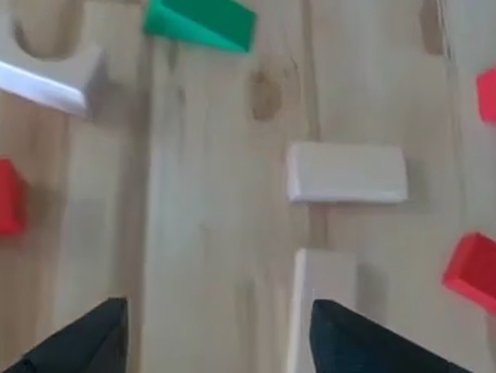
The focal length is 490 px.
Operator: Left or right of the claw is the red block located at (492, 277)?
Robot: Right.
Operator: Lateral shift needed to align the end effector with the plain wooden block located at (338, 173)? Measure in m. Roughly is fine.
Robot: Right by 0.07 m.
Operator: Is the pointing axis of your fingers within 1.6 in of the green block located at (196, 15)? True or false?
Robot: False.
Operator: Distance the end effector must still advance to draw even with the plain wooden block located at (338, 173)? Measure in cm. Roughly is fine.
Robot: About 16 cm.
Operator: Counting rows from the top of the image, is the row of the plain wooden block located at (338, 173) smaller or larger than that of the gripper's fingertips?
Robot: Smaller.
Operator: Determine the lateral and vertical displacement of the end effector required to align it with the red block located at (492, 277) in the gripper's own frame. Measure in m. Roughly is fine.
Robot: Right by 0.15 m and down by 0.05 m.
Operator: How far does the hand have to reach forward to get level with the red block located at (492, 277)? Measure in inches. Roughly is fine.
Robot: About 5 in.
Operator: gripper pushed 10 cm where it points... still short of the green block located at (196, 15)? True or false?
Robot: True.
